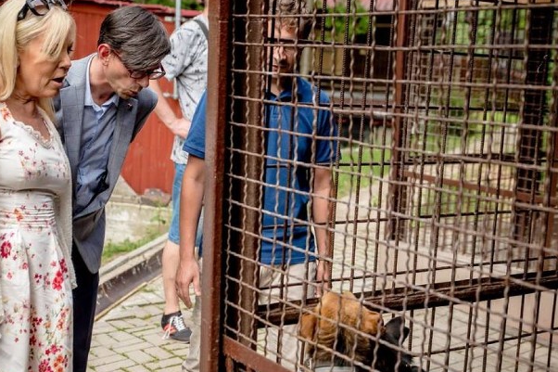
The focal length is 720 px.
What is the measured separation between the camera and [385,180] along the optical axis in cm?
220

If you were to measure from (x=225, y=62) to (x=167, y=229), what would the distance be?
7.37 m

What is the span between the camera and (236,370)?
9.35 feet

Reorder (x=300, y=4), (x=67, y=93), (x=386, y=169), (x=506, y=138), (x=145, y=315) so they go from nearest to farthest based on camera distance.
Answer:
(x=300, y=4) < (x=67, y=93) < (x=145, y=315) < (x=506, y=138) < (x=386, y=169)

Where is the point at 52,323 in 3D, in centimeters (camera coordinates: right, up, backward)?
(-95, -57, -301)

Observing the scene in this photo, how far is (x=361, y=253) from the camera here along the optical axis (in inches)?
367

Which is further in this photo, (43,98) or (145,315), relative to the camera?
(145,315)

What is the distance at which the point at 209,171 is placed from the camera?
112 inches

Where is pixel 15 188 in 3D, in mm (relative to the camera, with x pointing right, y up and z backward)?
(-1064, -11, -2920)

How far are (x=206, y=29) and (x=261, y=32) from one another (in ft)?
9.26

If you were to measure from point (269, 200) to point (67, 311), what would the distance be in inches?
45.3

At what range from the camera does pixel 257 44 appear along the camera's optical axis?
106 inches

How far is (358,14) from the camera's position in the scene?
203 centimetres

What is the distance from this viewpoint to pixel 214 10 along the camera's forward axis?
275 cm

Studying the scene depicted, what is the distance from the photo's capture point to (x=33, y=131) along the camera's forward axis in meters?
2.98

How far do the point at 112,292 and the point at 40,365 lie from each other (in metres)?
4.37

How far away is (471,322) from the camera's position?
9.21 ft

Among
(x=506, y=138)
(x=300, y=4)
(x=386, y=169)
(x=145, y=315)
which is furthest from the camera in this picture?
(x=386, y=169)

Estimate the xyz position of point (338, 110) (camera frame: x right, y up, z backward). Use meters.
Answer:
(0.19, 0.23, -2.26)

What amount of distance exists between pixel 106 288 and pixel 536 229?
14.1ft

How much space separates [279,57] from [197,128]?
69 centimetres

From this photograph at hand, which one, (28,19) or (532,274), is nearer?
(28,19)

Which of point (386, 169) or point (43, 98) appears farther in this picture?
point (386, 169)
